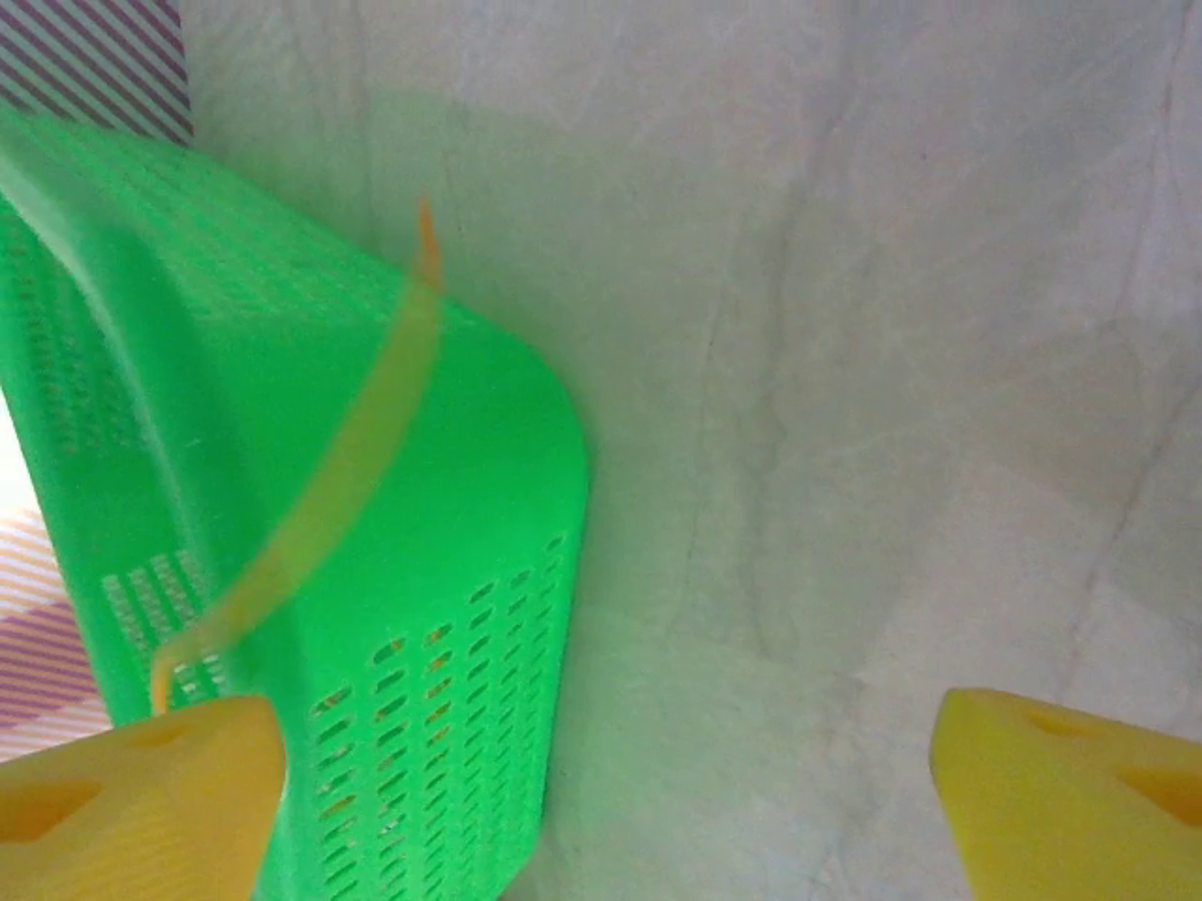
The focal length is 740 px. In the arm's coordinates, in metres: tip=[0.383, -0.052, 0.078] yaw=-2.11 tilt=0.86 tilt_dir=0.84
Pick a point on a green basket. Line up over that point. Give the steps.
Green basket: pixel (194, 333)
Going straight down, the gripper lands at: (876, 568)
Gap right in the picture: about -0.055 m
Gap up in the picture: about 0.047 m
Picture right, in the arm's axes = (cos(yaw), sin(yaw)) = (cos(-2.11), sin(-2.11)) = (-0.513, -0.858)
Picture up, in the arm's axes = (-sin(yaw), cos(yaw)) = (0.858, -0.513)
Move = gap right * picture right + gap up * picture up = -0.055 * (-0.513, -0.858) + 0.047 * (0.858, -0.513) = (0.069, 0.023) m
Goal = tip + move = (0.383, -0.052) + (0.069, 0.023) = (0.452, -0.029) m
Length of the move = sqrt(0.069^2 + 0.023^2) = 0.073 m
Lined up before moving (within 0.02 m)? 0.073 >= 0.02, so no
